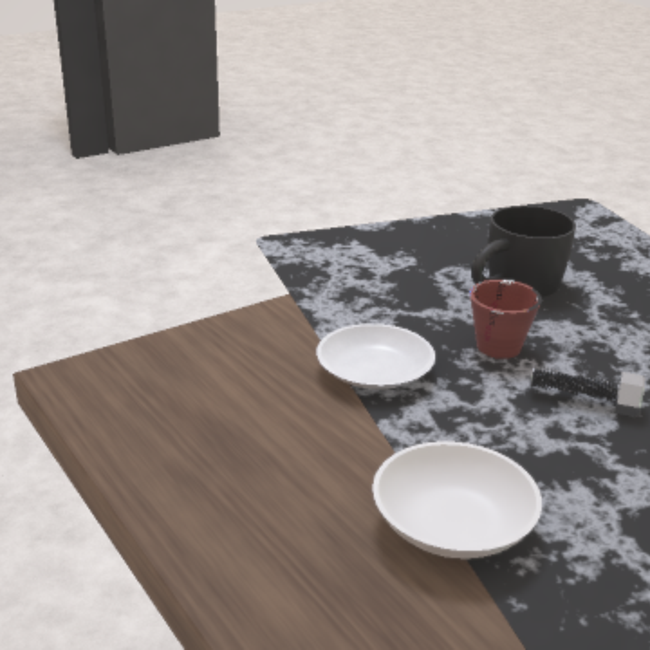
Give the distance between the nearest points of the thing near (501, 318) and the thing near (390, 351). 1.6 inches.
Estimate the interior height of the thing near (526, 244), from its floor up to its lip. 2.1 inches.
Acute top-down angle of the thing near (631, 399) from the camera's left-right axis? 18 degrees.
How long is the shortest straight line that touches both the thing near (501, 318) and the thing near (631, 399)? 1.4 inches.
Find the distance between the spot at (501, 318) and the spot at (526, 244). 4.4 inches.
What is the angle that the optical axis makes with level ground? 29 degrees.
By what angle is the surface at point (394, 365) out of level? 0 degrees.
